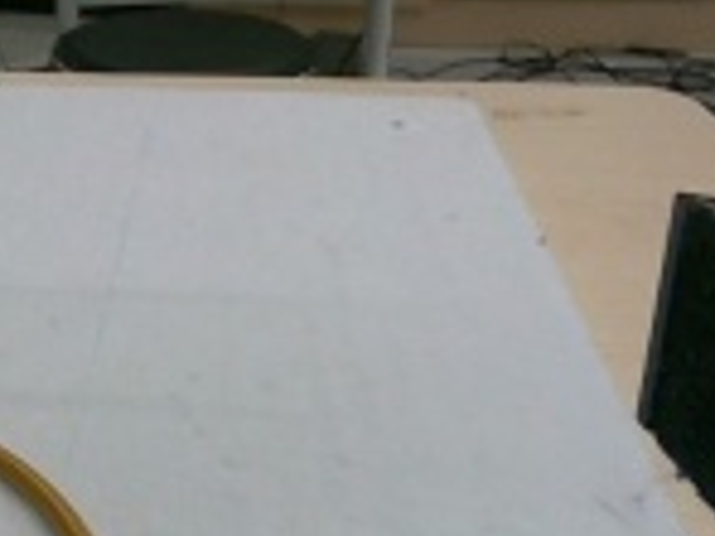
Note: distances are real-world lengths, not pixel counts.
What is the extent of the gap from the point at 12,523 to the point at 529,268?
0.177 metres

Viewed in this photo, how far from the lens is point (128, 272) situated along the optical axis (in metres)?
0.306

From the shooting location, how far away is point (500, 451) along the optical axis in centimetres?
25.0

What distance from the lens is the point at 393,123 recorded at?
1.398 ft

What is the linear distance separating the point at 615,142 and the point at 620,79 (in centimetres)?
218.7

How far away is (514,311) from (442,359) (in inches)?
1.34

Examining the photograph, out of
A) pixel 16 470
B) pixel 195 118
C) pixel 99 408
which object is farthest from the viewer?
pixel 195 118

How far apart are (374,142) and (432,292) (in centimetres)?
11.3

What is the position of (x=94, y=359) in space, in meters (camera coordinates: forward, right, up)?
(0.264, -0.067, -0.024)

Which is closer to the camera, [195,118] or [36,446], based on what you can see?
[36,446]

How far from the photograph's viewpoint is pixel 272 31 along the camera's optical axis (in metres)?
1.327

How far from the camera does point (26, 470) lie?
0.216m

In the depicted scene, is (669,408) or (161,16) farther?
(161,16)

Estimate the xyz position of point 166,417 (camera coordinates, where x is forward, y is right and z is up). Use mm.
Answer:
(246, -45, -35)

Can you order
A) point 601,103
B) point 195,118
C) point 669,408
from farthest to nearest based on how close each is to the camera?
point 601,103 → point 195,118 → point 669,408

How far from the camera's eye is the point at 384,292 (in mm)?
308

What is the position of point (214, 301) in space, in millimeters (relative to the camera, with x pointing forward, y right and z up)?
(296, -40, -10)

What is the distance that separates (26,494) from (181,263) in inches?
4.38

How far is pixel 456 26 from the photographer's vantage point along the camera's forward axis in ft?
8.902

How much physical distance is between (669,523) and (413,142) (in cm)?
20.6

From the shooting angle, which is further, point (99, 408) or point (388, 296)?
point (388, 296)

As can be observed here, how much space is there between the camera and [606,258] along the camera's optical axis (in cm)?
37.6

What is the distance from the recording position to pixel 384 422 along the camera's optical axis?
255 mm
